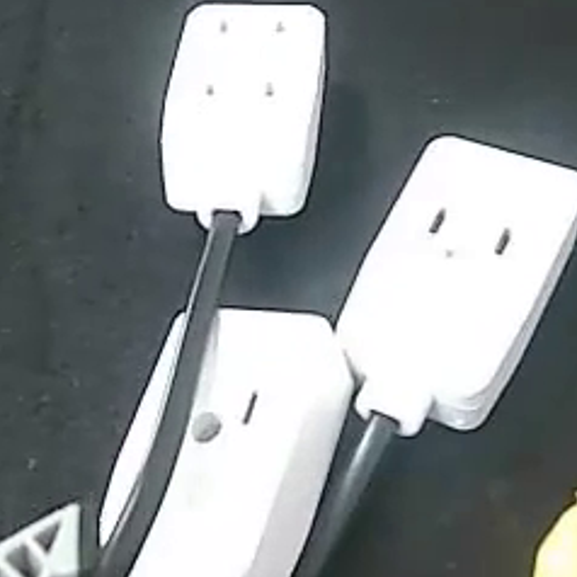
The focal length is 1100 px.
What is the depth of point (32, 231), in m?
0.227
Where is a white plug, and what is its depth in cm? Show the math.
Pixel: (456, 277)
Edges: (372, 248), (535, 324)
Size in the image = sqrt((535 - 372)**2 + (324 - 248)**2) = 180 px
True size ~ 3.0 cm
Distance = focal length * true size / size in the image = 1100 * 3.0 / 180 = 18.3 cm
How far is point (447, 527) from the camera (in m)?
0.183
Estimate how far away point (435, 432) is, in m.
0.192
